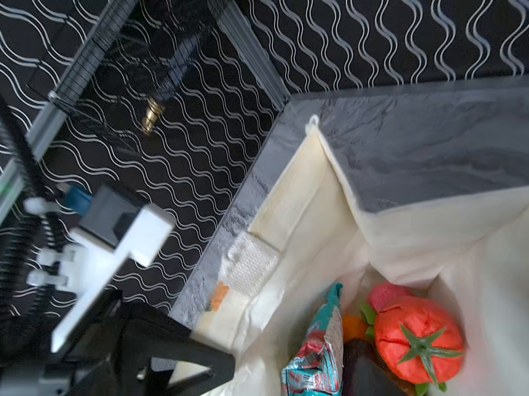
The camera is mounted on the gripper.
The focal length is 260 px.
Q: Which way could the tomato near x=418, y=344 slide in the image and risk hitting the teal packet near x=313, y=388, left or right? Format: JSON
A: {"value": "left"}
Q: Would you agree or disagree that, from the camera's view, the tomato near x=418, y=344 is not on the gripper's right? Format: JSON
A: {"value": "disagree"}
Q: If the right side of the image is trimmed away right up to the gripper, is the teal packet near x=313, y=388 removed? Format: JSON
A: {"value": "yes"}
